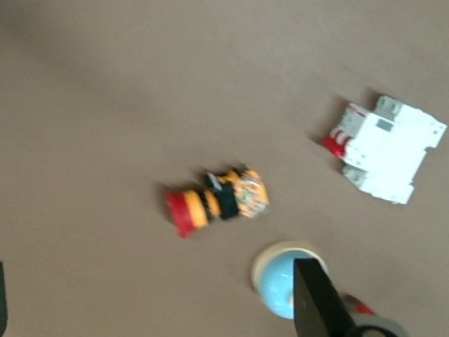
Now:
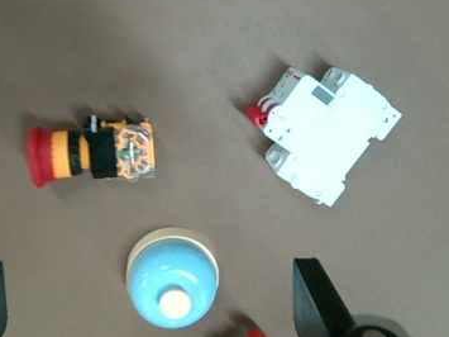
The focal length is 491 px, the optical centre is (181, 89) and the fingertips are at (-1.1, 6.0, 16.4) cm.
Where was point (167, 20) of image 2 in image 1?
[250, 89]
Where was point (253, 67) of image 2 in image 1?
[322, 108]
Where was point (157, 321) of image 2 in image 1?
[289, 315]
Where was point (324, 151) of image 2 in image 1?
[393, 166]
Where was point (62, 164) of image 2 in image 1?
[199, 216]
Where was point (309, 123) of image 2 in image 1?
[378, 147]
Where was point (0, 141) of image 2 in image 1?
[144, 208]
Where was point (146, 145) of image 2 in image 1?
[258, 189]
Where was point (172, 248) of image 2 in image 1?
[288, 259]
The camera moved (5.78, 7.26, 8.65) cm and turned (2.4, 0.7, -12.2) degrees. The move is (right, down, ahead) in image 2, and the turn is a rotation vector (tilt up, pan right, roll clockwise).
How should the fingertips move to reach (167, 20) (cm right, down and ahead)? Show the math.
Match in image 1: (250, 89)
Lens distortion: small
Corrected for the turn = (250, 89) rotated by (-2.4, -0.7, 12.2) degrees = (240, 123)
Disparity in y = 123 - 20 = 103 px
Pixels from centre = 123 - 89 = 34 px
Depth = (focal length × move down - pixels from centre × move ahead) / disparity = (491 × 7.26 - 34 × 8.65) / 103 = (3564.66 - 294.1) / 103 = 3270.56 / 103 = 31.8 cm
Right of the camera = (x - centre x) × depth / focal length = (167 - 181) × 31.8 / 491 = -0.9 cm
Down from the camera = (y - centre y) × depth / focal length = (20 - 89) × 31.8 / 491 = -4.5 cm
Offset = (right, down, depth) - fingertips = (-0.9, -4.5, 31.8) - (-1.1, 6.0, 16.4) = (0.2, -10.5, 15.4) cm
Is that point where the fingertips would close? no
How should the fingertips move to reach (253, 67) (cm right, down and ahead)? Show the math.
Match in image 1: (322, 108)
Lens distortion: small
Corrected for the turn = (322, 108) rotated by (-2.4, -0.7, 12.2) degrees = (307, 157)
Disparity in y = 157 - 67 = 90 px
Pixels from centre = 157 - 89 = 68 px
Depth = (focal length × move down - pixels from centre × move ahead) / disparity = (491 × 7.26 - 68 × 8.65) / 90 = (3564.66 - 588.2) / 90 = 2976.46 / 90 = 33.1 cm
Right of the camera = (x - centre x) × depth / focal length = (253 - 181) × 33.1 / 491 = 4.9 cm
Down from the camera = (y - centre y) × depth / focal length = (67 - 89) × 33.1 / 491 = -1.5 cm
Offset = (right, down, depth) - fingertips = (4.9, -1.5, 33.1) - (-1.1, 6.0, 16.4) = (6.0, -7.5, 16.7) cm
Is that point where the fingertips would close? no
